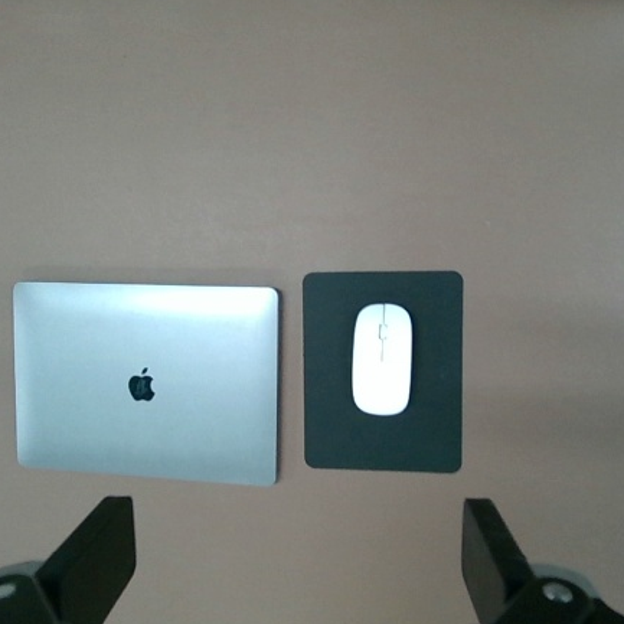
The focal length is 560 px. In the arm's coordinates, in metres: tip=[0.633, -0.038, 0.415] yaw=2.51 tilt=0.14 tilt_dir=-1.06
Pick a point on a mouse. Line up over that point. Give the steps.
Mouse: at (381, 360)
Going straight down, the gripper lands at: (377, 364)
Offset right in the picture ~ 0.004 m
Offset up in the picture ~ 0.003 m
Picture right, in the arm's axes = (cos(yaw), sin(yaw)) = (cos(2.51), sin(2.51)) = (-0.807, 0.590)
Picture up, in the arm's axes = (-sin(yaw), cos(yaw)) = (-0.590, -0.807)
Move = offset right * picture right + offset up * picture up = 0.004 * (-0.807, 0.590) + 0.003 * (-0.590, -0.807) = (-0.005, 0.000) m
New position = tip + move = (0.633, -0.038) + (-0.005, 0.000) = (0.628, -0.038) m
Length of the move = sqrt((-0.005)**2 + 0.000**2) = 0.005 m
Lined up before moving (within 0.02 m)? 0.005 < 0.02, so yes
